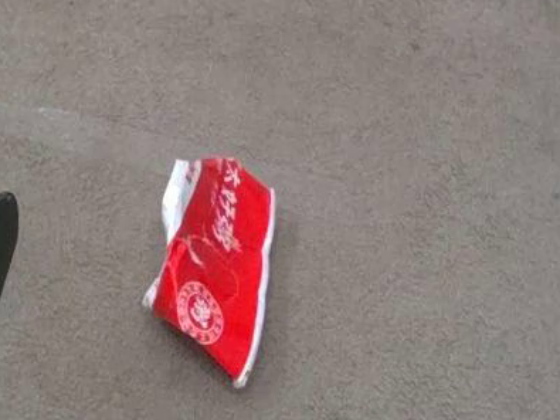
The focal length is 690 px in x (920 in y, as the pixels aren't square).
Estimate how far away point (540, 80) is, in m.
0.84
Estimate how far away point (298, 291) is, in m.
0.59
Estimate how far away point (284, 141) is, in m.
0.71
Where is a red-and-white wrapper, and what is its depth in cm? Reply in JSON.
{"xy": [210, 287], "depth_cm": 52.3}
